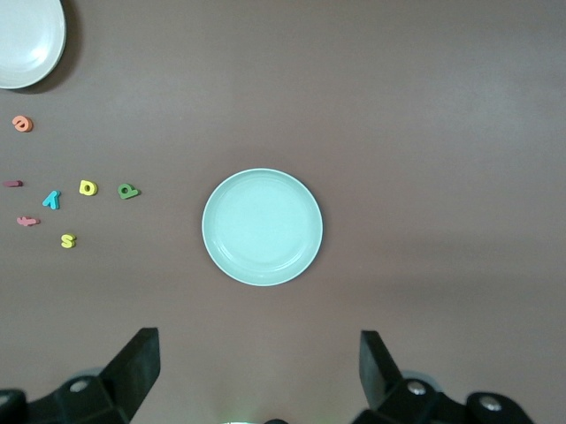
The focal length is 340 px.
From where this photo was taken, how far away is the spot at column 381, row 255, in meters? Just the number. 0.591
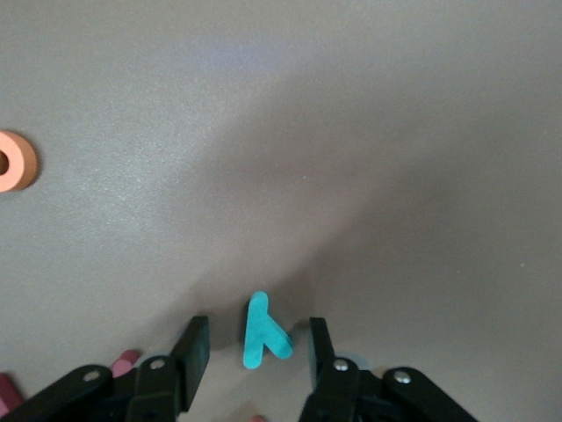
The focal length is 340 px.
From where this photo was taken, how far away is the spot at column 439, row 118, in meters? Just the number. 0.151
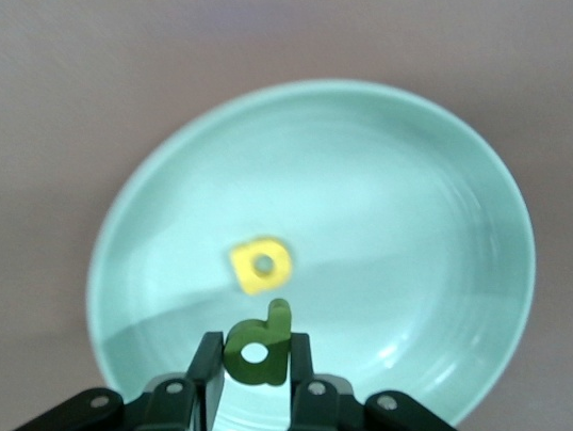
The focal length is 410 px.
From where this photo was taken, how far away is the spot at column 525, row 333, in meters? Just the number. 0.234
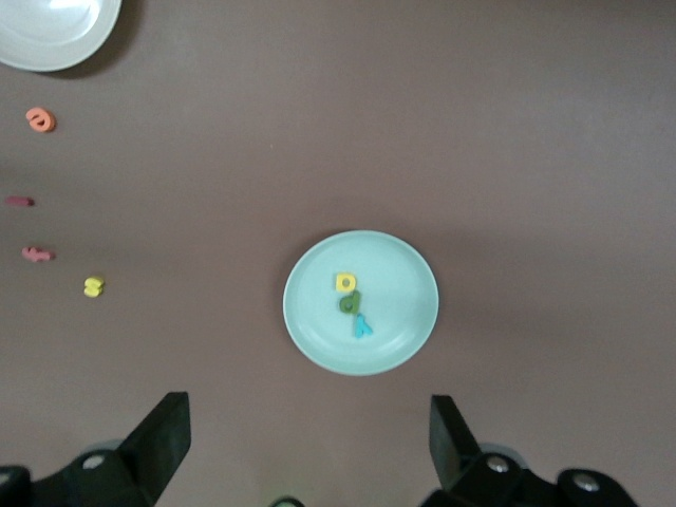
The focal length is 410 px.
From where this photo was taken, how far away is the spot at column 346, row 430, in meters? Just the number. 0.606
